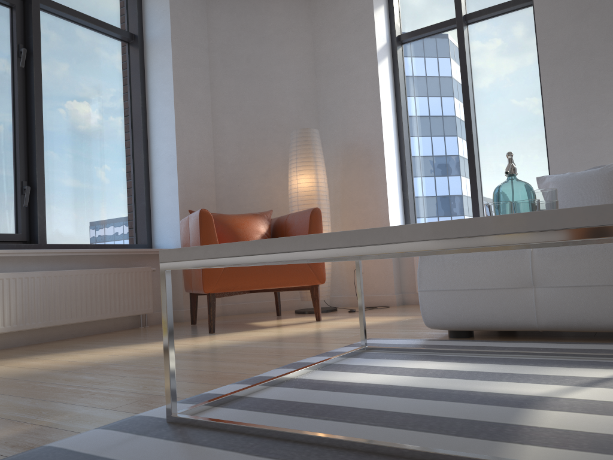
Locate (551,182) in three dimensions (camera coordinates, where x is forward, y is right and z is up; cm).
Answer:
(297, 137, 27)

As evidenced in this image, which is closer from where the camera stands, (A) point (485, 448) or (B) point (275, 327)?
(A) point (485, 448)

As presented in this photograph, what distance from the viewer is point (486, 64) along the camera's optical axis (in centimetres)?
464

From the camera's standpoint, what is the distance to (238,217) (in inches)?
154

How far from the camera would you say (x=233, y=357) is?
2364 mm

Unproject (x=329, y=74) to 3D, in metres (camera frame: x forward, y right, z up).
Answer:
(4.96, 0.22, 1.45)

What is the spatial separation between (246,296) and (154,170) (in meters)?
1.36

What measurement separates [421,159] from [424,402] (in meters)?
3.82

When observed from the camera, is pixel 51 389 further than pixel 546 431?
Yes

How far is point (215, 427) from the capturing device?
124 cm

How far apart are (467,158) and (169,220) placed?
264cm

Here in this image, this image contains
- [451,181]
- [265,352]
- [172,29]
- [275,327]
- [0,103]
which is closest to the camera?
[265,352]

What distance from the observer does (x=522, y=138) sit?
446cm

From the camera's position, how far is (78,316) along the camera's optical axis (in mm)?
3572

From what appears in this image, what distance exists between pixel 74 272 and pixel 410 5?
3.80m

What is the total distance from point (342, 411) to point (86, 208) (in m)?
3.44

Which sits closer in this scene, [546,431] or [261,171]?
[546,431]

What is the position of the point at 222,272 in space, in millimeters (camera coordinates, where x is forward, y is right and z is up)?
(3378, -531, -272)

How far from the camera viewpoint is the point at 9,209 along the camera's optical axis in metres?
3.67

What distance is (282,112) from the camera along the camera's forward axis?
4946 millimetres

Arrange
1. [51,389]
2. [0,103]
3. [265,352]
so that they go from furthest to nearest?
[0,103] → [265,352] → [51,389]

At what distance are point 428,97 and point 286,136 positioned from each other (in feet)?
4.49

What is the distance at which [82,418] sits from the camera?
147cm
